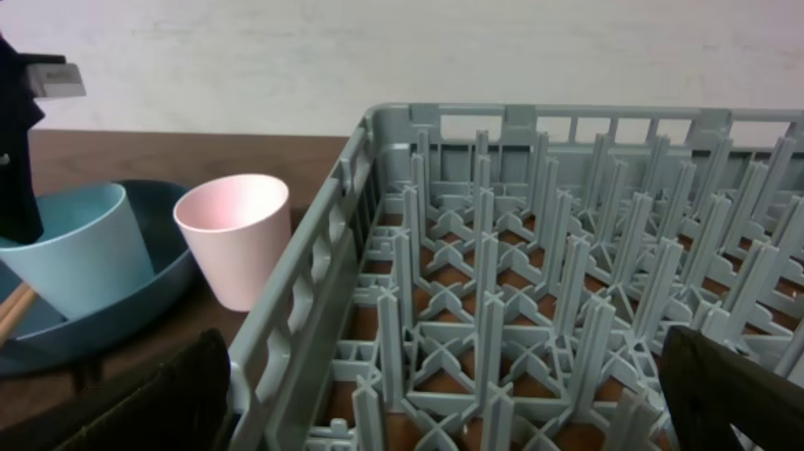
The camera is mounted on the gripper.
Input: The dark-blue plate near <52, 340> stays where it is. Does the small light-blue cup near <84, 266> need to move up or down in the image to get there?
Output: down
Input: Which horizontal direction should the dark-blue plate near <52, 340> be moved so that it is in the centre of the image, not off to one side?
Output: right
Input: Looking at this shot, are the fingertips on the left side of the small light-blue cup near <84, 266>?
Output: no
